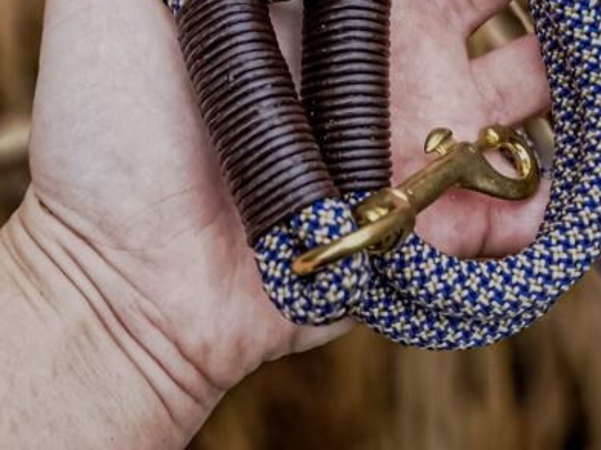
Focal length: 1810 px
| camera depth of the leather grip wrapping at pixel [354, 49] (centimeters) | 44 |
| deeper object, the surface at [443, 427] vs the surface at [584, 129] | surface at [443, 427] |
| distance camera to the surface at [600, 122] (centimeters) | 45 |
| camera-to-brass clasp distance (centimeters) | 42 |
